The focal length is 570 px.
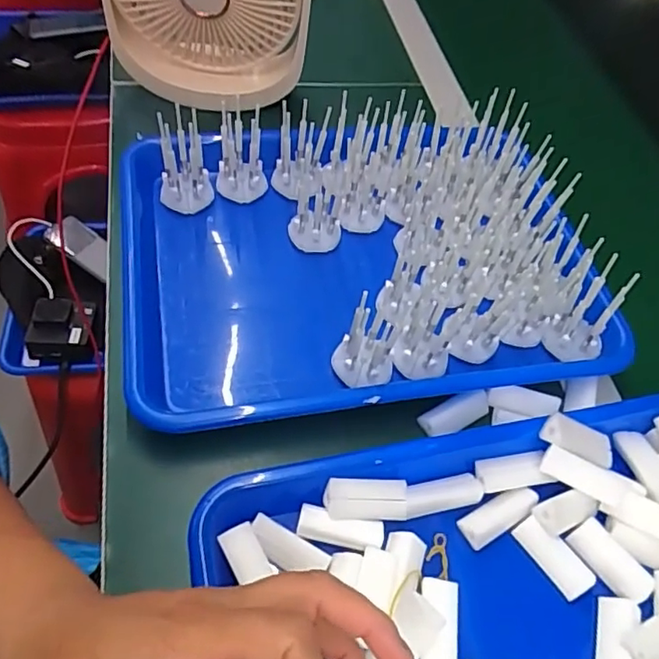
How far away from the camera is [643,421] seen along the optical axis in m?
0.364

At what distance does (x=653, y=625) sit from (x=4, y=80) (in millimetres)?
997

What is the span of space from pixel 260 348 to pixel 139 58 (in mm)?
288

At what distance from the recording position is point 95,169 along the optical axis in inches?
36.50

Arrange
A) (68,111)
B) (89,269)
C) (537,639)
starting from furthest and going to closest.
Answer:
(68,111) → (89,269) → (537,639)

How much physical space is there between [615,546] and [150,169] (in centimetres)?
40.0

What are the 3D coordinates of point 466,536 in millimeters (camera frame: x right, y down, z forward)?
(77, 116, 323)

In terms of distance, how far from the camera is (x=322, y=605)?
218 mm

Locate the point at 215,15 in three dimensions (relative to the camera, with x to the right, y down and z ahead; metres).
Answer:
(-0.090, -0.246, 0.451)

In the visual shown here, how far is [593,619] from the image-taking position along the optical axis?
30.7 cm

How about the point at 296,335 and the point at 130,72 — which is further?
the point at 130,72

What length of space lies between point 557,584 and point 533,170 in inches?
11.26

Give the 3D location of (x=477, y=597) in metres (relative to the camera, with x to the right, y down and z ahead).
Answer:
(0.080, 0.145, 0.311)

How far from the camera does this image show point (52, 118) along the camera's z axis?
84.4cm

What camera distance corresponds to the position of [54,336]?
27.17 inches

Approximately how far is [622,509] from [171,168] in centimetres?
36.4

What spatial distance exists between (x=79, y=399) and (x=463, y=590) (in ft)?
1.899

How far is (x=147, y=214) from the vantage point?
0.431 metres

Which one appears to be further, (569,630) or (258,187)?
(258,187)

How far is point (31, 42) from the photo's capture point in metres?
0.877

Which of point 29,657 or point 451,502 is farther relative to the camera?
point 451,502

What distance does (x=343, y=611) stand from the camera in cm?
22.0

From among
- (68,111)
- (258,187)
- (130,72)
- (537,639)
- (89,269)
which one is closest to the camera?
(537,639)
